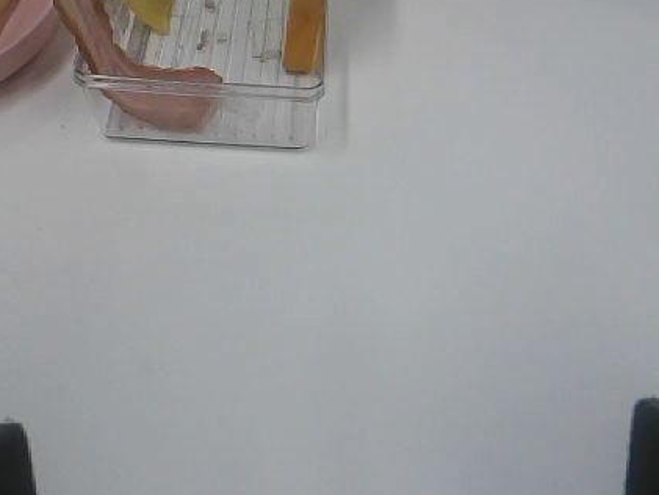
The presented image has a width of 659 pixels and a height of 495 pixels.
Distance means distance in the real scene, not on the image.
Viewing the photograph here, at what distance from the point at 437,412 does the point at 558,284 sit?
10.2cm

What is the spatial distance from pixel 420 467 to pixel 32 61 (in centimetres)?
33.5

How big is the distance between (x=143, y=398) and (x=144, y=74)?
190 mm

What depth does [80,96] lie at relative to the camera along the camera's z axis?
1.536ft

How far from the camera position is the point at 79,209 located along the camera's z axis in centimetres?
41.8

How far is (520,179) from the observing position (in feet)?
1.484

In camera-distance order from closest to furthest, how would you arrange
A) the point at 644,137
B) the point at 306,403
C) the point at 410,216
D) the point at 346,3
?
1. the point at 306,403
2. the point at 410,216
3. the point at 644,137
4. the point at 346,3

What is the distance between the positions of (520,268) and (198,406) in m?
0.182

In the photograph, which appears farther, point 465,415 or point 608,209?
point 608,209

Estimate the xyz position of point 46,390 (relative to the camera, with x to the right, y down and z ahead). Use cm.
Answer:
(-12.9, 6.5, 35.5)

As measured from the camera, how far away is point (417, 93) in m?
0.490

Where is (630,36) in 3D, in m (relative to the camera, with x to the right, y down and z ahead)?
(0.203, -0.142, 0.537)

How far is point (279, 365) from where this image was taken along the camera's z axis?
37.0 centimetres

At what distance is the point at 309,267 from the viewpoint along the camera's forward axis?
0.406 m

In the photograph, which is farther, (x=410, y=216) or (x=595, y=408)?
(x=410, y=216)

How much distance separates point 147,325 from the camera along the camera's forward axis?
37.9 centimetres

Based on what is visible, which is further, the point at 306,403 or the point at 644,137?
the point at 644,137

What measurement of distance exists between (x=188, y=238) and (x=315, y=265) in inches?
2.70

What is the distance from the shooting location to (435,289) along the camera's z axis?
1.321 feet

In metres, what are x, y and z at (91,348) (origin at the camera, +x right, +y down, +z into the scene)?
(-0.113, 0.048, 0.369)

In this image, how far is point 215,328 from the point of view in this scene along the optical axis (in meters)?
0.380

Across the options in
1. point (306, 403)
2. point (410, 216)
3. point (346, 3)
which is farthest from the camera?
point (346, 3)

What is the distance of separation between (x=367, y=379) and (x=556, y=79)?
0.831ft
